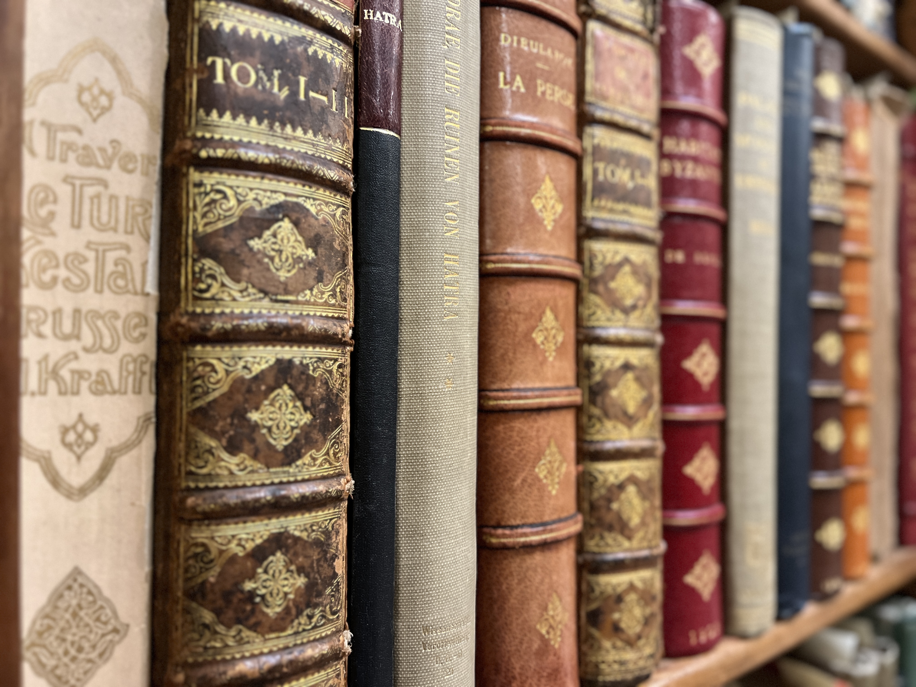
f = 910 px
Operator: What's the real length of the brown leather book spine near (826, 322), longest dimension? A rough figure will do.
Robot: 34 centimetres
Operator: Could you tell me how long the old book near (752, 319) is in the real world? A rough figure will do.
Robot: 35 centimetres
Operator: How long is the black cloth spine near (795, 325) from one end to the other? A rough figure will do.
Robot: 34 centimetres
